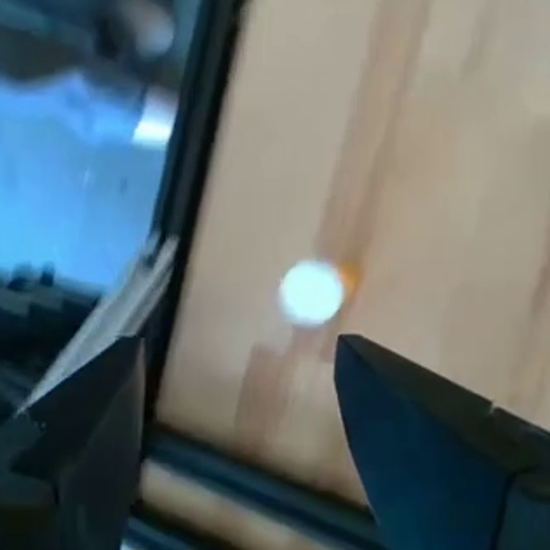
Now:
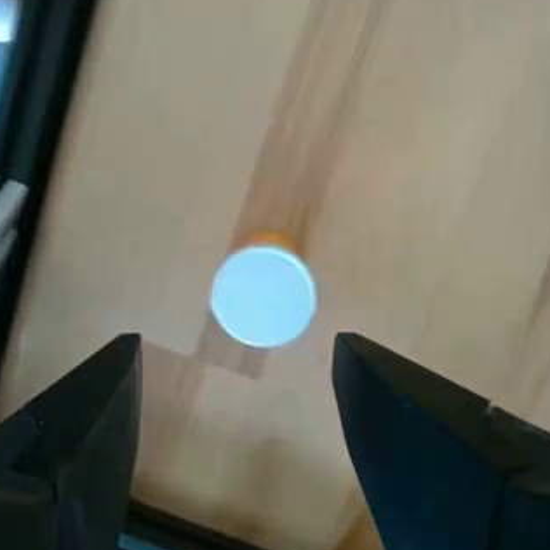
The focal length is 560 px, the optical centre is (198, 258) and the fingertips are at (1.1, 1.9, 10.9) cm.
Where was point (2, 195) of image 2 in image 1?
[164, 245]
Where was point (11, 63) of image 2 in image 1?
[170, 149]
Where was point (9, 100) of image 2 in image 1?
[170, 175]
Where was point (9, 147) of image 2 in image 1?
[169, 209]
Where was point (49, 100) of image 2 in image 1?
[194, 171]
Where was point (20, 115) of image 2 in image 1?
[175, 190]
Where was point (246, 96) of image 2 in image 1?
[312, 175]
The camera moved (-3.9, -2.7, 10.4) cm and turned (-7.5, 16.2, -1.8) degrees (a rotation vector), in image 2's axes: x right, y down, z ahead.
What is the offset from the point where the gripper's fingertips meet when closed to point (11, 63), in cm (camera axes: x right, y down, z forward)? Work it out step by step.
In image 1: (170, 149)
Lens distortion: small
Corrected for the turn = (170, 149) rotated by (7.5, -16.2, 1.8) degrees = (5, 58)
Shift in x = 5 - 11 = -6 px, too small to triangulate
Depth ≈ 20.4 cm
Right of the camera = (x - centre x) · depth / focal length = (11 - 198) · 20.4 / 560 = -6.8 cm
Down from the camera = (y - centre y) · depth / focal length = (63 - 258) · 20.4 / 560 = -7.1 cm
From the fingertips = (right, down, depth) - fingertips = (-6.8, -7.1, 20.4) - (1.1, 1.9, 10.9) = (-7.9, -9.0, 9.5) cm
Between the fingers? no
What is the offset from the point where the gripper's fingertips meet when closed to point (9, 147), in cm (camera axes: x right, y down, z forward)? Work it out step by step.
In image 1: (169, 209)
Lens distortion: small, but the point shifts too little to triangulate reliably
Depth ≈ 20.9 cm
Right of the camera = (x - centre x) · depth / focal length = (9 - 198) · 20.9 / 560 = -7.1 cm
Down from the camera = (y - centre y) · depth / focal length = (147 - 258) · 20.9 / 560 = -4.1 cm
From the fingertips = (right, down, depth) - fingertips = (-7.1, -4.1, 20.9) - (1.1, 1.9, 10.9) = (-8.2, -6.0, 10.0) cm
Between the fingers? no
